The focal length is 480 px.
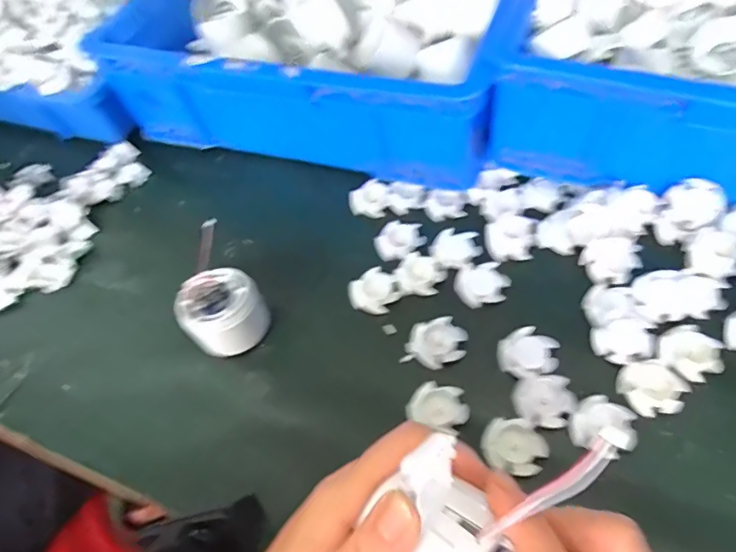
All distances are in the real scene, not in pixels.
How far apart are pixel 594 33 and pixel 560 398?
1.021 ft

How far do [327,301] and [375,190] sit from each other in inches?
4.93

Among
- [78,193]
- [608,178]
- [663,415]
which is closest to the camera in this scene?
[663,415]

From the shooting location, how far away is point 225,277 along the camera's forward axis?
40.6cm

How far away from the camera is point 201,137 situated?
1.828 feet

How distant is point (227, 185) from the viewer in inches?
21.09

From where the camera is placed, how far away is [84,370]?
434mm

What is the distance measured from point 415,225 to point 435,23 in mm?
252

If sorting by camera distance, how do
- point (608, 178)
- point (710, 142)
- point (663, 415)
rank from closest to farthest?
point (663, 415), point (710, 142), point (608, 178)

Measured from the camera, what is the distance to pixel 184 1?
0.591 meters

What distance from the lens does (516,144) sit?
1.444ft

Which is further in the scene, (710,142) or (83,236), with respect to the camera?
(83,236)

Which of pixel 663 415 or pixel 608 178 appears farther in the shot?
pixel 608 178

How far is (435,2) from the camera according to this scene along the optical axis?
0.536 metres

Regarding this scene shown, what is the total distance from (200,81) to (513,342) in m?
0.374

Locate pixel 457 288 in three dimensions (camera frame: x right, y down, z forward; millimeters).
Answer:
(79, 11, 409)

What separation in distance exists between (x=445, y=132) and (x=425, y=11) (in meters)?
0.199

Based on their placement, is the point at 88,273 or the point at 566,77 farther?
the point at 88,273

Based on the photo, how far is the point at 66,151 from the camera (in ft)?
1.954

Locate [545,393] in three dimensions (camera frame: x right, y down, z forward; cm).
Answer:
(13.4, 8.8, 34.7)

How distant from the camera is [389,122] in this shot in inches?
17.14

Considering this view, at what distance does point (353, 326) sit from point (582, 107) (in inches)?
10.46

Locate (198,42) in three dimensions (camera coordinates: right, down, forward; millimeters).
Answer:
(-190, -267, 567)
